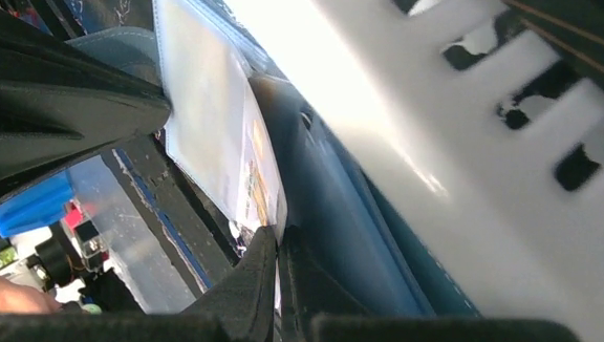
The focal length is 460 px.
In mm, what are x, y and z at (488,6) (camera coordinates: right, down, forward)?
(25, -22, 63)

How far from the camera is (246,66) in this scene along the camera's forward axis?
0.137 meters

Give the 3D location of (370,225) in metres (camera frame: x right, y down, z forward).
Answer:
(0.019, 0.015, 0.125)

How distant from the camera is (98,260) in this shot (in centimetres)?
91.8

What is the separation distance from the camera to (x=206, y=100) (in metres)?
0.167

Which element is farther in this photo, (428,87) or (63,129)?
(63,129)

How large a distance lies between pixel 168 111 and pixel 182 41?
3.2 cm

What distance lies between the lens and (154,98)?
6.96 inches

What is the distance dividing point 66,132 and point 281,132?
0.086 metres

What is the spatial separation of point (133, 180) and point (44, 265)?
72.6 cm

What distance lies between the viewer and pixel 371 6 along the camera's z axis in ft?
0.185

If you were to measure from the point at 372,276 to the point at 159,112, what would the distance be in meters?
0.104

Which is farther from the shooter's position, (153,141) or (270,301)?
(153,141)

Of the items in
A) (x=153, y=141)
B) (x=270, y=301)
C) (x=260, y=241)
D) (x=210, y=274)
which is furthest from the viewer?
(x=210, y=274)

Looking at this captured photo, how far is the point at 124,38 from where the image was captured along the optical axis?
0.187 metres

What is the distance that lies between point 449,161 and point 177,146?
167 mm

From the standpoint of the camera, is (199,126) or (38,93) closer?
(38,93)

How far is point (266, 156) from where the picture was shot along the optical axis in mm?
132

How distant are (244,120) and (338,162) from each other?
4.0cm

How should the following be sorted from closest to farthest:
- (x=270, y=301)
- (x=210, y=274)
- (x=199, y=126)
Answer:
(x=270, y=301) → (x=199, y=126) → (x=210, y=274)

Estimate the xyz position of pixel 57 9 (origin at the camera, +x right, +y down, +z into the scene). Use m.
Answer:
(-0.154, -0.101, 0.278)

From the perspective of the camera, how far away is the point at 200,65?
159 mm

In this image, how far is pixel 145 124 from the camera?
179 millimetres
